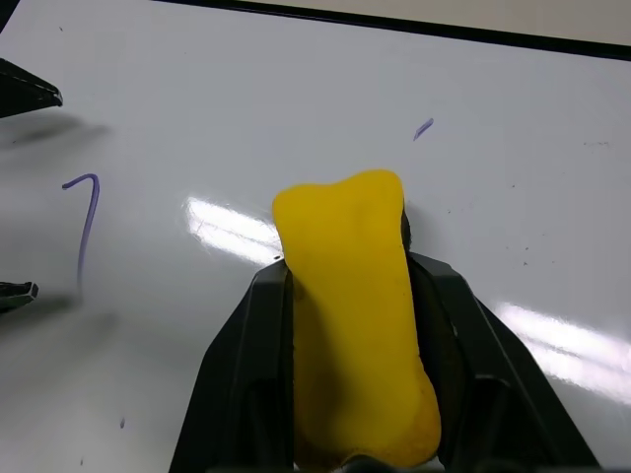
As seen in the photo, which lies farther from the camera: the surface at (500, 224) or the surface at (265, 311)? Return JSON. Answer: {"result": "surface at (500, 224)"}
Who's closer to the camera, the surface at (492, 422) or the surface at (417, 317)? Return JSON. Answer: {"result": "surface at (492, 422)"}
I want to know how far the surface at (347, 270) is from the camera. Measure in cm. Roughly is fine. Return JSON. Answer: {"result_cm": 8}
What's the distance from my viewpoint to the surface at (349, 392)? Measure in cm. Roughly is fine. Return JSON. Answer: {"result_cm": 8}
